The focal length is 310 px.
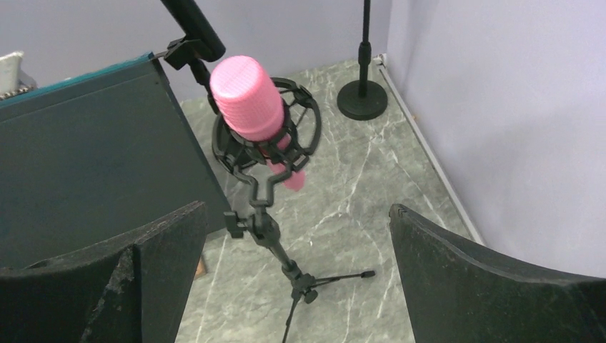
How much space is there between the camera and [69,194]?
43.6cm

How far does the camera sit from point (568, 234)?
1.199ft

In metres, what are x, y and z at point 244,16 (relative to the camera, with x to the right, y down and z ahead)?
(-0.128, -0.308, 0.619)

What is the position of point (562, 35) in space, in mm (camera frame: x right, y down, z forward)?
(253, -134, 306)

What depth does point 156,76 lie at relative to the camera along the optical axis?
396mm

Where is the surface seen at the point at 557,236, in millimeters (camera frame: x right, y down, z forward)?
(311, 83, 383)

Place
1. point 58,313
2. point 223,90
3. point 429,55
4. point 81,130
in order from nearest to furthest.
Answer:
point 58,313
point 223,90
point 81,130
point 429,55

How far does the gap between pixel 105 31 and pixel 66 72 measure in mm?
137

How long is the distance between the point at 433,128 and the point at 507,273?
61.4 cm

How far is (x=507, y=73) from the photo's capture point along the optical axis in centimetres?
39.3

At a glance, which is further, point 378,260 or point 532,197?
point 378,260

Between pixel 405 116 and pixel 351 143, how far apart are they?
14.5 cm

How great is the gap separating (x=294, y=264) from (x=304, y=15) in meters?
0.52

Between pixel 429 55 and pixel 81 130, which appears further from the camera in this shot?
pixel 429 55

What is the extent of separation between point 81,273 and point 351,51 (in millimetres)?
763

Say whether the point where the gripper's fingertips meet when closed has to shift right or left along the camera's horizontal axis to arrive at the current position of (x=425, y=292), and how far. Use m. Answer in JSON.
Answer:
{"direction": "right", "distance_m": 0.045}

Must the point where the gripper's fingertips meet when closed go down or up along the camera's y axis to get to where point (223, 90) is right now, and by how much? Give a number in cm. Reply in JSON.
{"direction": "up", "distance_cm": 7.0}

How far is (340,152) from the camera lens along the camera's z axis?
0.63 m

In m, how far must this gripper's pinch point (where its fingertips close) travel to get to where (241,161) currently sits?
0.13

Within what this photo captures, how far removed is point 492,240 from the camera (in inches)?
20.59

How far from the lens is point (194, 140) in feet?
1.51

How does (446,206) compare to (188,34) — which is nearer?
(188,34)

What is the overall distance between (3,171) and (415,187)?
61.9 cm

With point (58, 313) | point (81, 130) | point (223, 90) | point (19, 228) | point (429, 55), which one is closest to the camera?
point (58, 313)

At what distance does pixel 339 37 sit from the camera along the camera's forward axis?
70.9 cm

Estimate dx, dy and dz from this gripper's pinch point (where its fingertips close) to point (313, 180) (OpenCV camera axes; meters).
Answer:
(0.015, 0.001, 0.450)

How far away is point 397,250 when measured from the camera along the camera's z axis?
0.14 metres
